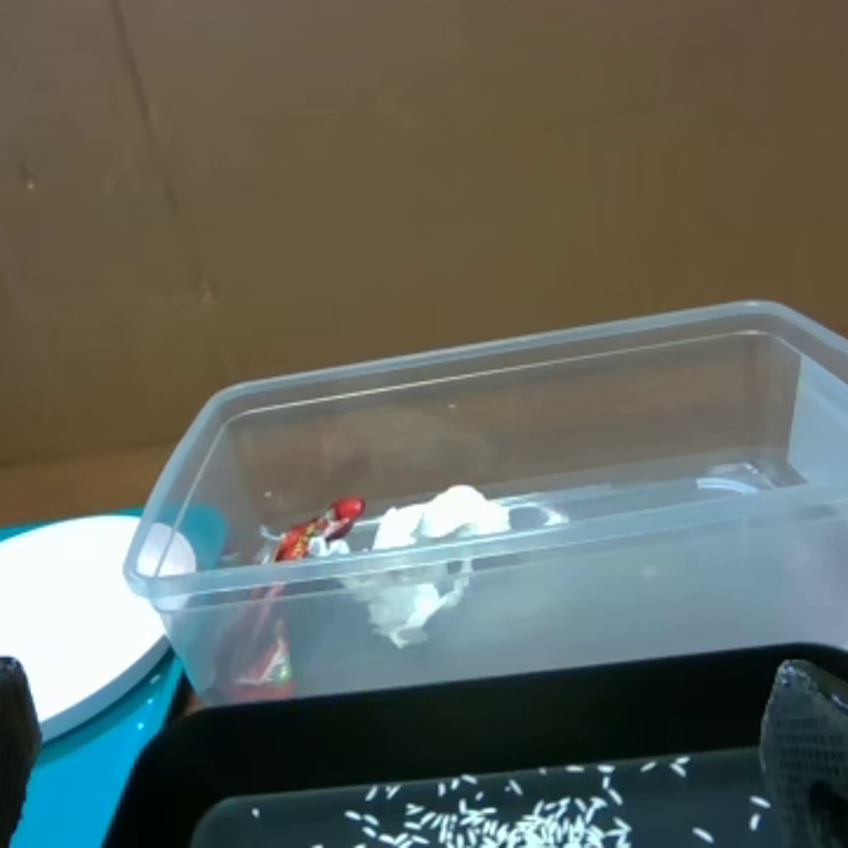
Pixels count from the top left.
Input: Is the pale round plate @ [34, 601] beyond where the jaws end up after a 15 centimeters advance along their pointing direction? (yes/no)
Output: yes
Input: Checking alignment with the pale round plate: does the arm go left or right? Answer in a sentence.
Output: I'd say left.
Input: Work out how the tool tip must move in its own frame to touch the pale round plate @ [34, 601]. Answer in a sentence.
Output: Shift 21.6 centimeters left, 21.3 centimeters down and 29.1 centimeters forward.
